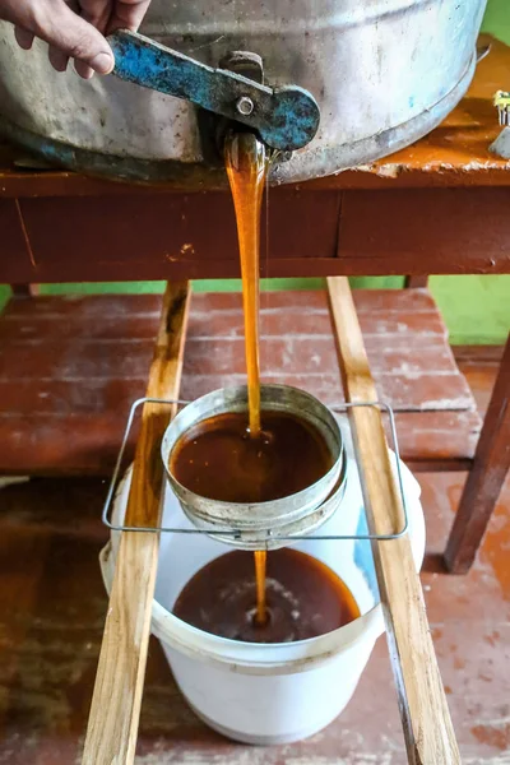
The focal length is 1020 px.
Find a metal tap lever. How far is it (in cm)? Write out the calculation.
Location: (218, 91)
Edges: (109, 40), (315, 129)
Apparent span = √((315 − 109)² + (129 − 40)²) = 224 px
Real span ≈ 16.4 cm
Depth = focal length × real span ÷ apparent span = 1020 × 16.4 ÷ 224 = 74.7 cm
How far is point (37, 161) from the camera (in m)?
0.861
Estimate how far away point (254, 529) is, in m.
0.878
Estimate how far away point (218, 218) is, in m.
0.891
